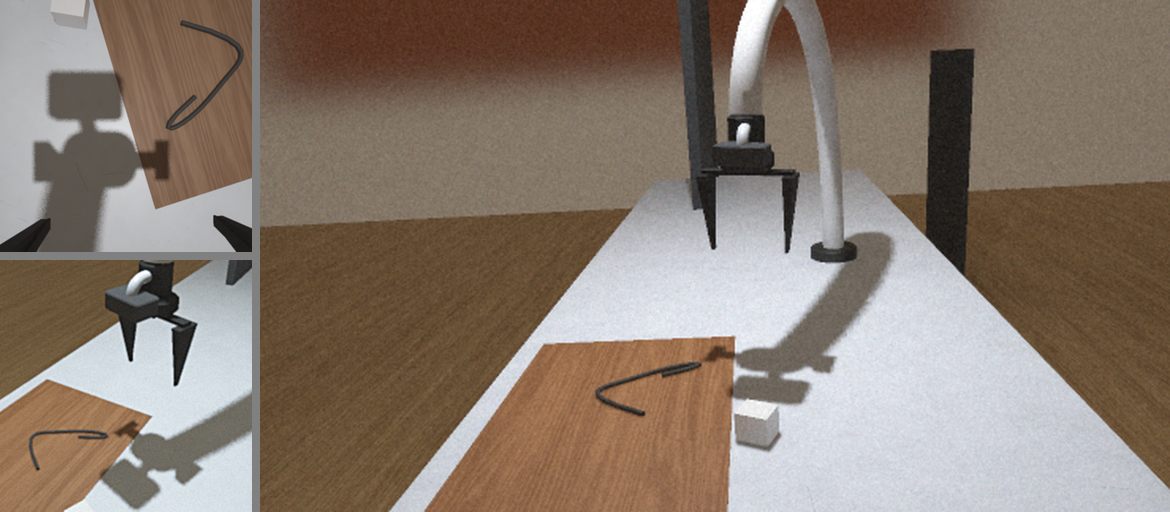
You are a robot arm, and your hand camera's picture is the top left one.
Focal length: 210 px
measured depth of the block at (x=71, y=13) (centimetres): 22.8
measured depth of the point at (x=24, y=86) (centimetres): 25.4
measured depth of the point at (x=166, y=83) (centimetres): 26.7
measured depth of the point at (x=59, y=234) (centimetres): 25.8
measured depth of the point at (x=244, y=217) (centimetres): 27.6
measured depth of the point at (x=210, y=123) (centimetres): 27.1
